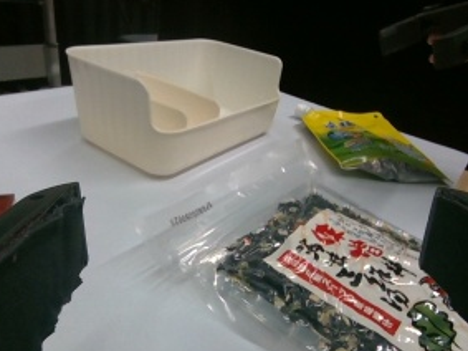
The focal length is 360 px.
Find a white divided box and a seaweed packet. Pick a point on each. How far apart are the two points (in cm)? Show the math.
White divided box: pixel (177, 98), depth ~ 38.9 cm
Seaweed packet: pixel (367, 146), depth ~ 41.3 cm
Difference in the image plane ~ 22.2 cm
Depth difference = 41.3 - 38.9 = 2.4 cm
Total distance = sqrt(difference in the image plane**2 + depth difference**2) = sqrt(22.2**2 + 2.4**2) = 22.3 cm
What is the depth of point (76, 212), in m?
0.078
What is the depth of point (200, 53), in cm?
49.7
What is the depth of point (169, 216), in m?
0.293
